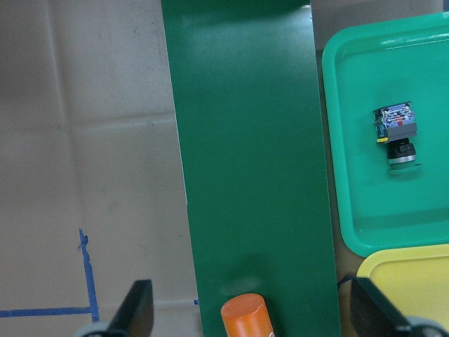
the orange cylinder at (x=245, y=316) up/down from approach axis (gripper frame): 4.0 inches down
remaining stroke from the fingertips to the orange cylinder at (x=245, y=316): 5.9 inches
